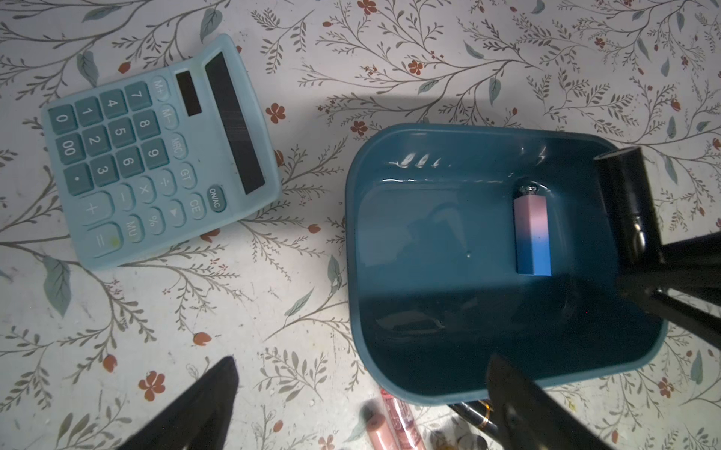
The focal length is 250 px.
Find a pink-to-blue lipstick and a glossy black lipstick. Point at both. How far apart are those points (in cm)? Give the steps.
Pink-to-blue lipstick: at (533, 233), depth ≈ 22.3 cm
Glossy black lipstick: at (623, 195), depth ≈ 14.1 cm
Gap across the image ≈ 2.4 cm
Depth gap = 22.3 − 14.1 = 8.2 cm
Straight-line distance = √(gap across the image² + depth gap²) = √(2.4² + 8.2²) = 8.5 cm
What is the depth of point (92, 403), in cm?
16.7
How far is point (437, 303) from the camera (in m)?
0.218
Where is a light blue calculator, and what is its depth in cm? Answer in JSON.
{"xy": [156, 151], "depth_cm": 17.6}
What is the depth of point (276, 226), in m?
0.207
